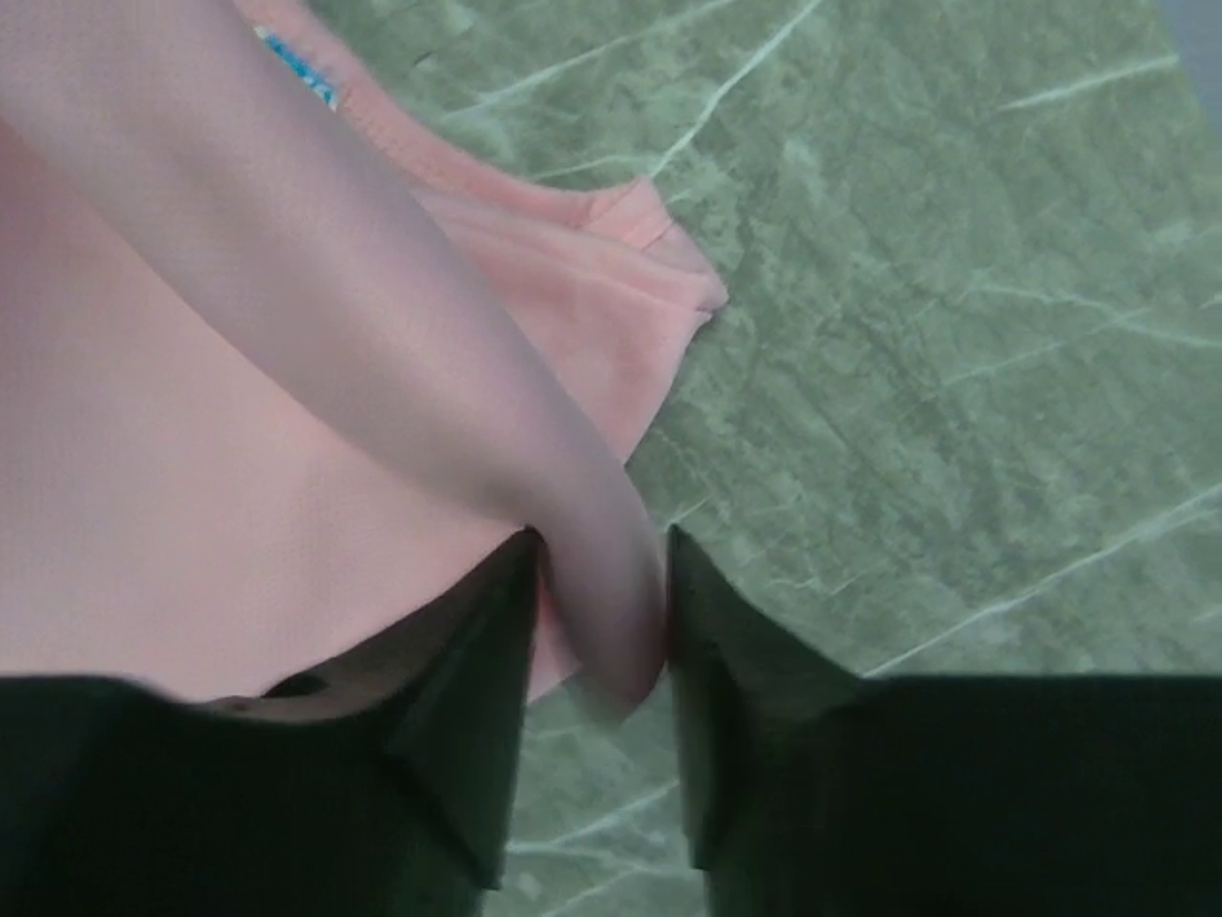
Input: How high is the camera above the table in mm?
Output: 203 millimeters.
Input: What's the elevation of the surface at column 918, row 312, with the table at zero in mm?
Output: 0 millimeters.
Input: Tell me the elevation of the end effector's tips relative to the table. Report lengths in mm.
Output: 60 millimeters.
